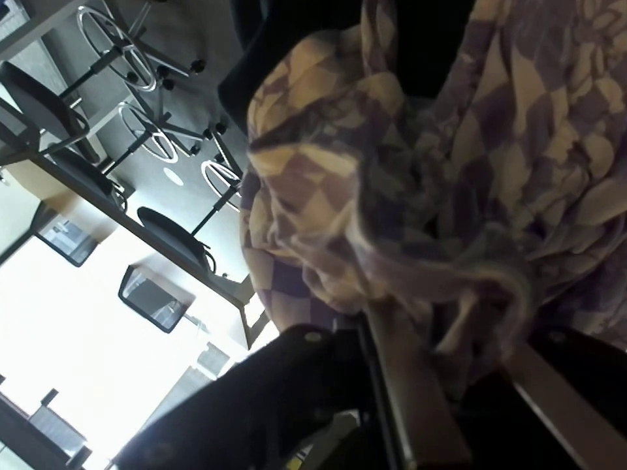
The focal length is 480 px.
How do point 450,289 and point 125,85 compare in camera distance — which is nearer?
point 450,289

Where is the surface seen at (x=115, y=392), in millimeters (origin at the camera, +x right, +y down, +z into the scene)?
(-1964, 1569, 4760)

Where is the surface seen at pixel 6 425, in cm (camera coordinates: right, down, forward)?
(-292.8, 182.0, 457.7)

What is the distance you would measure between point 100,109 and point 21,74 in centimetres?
133.1

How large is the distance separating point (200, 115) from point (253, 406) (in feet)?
10.37

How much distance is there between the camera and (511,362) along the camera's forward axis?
103mm

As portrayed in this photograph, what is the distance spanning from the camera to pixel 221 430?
0.09 m

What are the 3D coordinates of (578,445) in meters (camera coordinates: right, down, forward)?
(0.042, 0.033, 0.076)

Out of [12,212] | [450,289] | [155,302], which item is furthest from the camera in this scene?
[12,212]

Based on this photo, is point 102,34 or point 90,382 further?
point 90,382

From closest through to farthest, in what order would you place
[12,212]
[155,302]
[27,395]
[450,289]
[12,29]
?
[450,289], [12,29], [155,302], [12,212], [27,395]

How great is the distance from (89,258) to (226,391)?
10.363ft

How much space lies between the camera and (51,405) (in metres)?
4.63

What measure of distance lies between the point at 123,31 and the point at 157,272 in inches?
48.69

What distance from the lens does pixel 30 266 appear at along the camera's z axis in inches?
182.22

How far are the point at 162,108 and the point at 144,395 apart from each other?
3.07 m

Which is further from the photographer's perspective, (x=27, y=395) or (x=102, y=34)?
(x=27, y=395)

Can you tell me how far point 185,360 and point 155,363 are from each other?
0.29 metres

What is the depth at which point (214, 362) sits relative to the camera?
497.8 centimetres

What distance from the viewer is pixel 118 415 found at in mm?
4743

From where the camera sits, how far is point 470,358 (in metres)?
0.10

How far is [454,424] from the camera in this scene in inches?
3.17

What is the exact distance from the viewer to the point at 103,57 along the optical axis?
8.035ft
